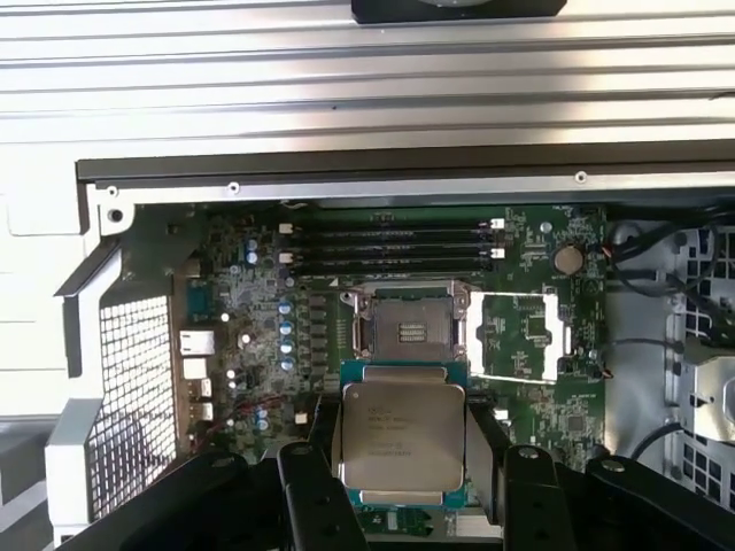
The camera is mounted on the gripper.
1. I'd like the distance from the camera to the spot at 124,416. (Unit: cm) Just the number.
24.2
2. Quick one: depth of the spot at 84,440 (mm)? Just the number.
190
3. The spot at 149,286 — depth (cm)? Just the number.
27.3
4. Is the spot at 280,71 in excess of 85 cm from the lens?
no
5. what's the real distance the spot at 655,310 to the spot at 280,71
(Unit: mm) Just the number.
343
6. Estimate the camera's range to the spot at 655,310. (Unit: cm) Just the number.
34.8
